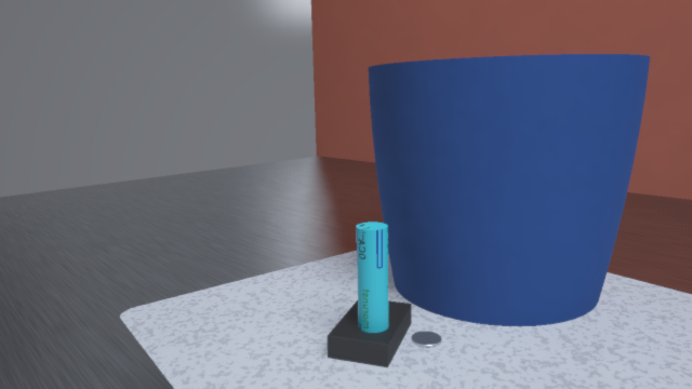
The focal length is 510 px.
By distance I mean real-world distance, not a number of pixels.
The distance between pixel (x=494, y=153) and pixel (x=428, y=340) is 12.7 centimeters.
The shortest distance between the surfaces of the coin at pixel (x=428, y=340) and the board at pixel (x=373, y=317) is 0.5 centimeters.
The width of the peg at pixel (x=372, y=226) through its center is 1.9 centimeters.
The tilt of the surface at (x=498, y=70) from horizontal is 88°.
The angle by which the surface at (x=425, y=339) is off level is 2°.
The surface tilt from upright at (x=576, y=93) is 2°.
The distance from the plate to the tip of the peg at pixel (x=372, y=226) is 6.6 centimeters.
